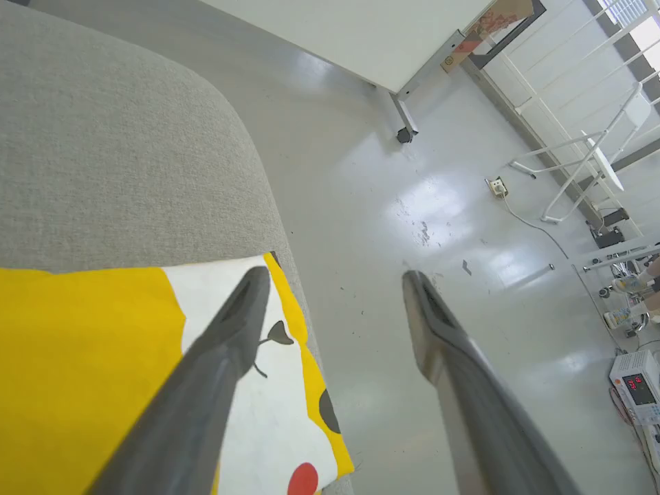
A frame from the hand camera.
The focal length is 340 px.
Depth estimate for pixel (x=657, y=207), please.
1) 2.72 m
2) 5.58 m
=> 1) 2.72 m
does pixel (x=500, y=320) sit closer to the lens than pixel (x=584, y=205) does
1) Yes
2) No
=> 1) Yes
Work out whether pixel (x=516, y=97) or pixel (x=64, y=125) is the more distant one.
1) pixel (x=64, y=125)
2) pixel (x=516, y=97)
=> 2) pixel (x=516, y=97)
